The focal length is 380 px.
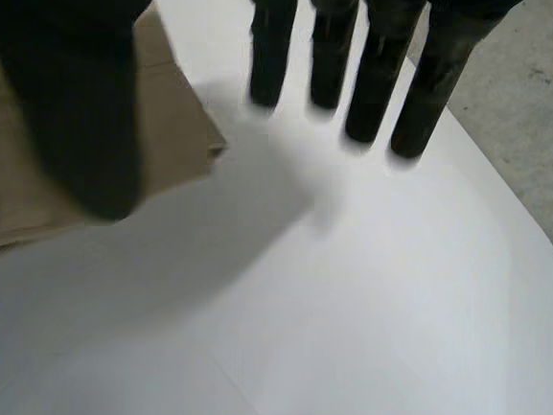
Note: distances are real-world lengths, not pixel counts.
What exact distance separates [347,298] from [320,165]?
7.8 centimetres

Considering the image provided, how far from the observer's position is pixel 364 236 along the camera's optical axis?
224 mm

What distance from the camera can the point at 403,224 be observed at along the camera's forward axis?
0.257 m

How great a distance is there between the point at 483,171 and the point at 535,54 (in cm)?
16.0

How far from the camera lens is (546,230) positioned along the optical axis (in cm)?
56.0

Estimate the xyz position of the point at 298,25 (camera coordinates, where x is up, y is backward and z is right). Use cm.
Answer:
(15.5, -32.2, 1.9)

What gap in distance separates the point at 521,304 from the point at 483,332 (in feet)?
0.346

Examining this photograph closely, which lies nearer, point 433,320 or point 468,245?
point 433,320

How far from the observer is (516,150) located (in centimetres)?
54.0

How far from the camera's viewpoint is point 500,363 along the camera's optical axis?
0.876 feet

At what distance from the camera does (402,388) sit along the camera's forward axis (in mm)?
193

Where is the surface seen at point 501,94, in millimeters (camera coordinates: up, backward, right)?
(155, -521, 308)

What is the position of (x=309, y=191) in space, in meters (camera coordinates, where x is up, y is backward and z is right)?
(0.009, -0.208, 0.018)

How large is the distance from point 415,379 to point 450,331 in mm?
56

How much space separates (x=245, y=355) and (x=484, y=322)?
212 millimetres

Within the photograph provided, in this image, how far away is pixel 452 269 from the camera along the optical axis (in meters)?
0.279

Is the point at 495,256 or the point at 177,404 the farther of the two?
the point at 495,256

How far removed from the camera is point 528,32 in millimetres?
481

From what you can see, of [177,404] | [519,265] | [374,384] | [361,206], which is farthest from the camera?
[519,265]

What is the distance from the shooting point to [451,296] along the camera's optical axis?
0.261 metres

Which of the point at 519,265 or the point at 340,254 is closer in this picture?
the point at 340,254

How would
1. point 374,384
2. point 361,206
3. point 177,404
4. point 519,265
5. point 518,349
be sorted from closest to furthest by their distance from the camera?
1. point 177,404
2. point 374,384
3. point 361,206
4. point 518,349
5. point 519,265

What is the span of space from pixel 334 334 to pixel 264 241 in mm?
55
